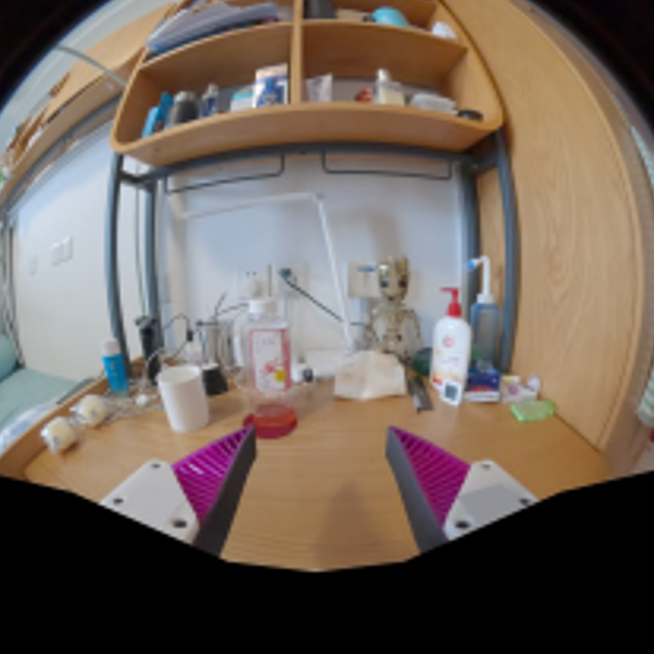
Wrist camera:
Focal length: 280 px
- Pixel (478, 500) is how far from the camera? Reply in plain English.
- It's about 0.070 meters away.
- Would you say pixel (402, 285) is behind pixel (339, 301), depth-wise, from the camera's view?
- no
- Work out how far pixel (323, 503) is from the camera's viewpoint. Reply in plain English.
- Somewhere near 0.253 meters.
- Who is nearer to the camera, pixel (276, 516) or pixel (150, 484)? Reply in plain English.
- Pretty sure it's pixel (150, 484).
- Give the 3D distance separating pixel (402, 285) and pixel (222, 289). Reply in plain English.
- It comes to 0.437 meters.
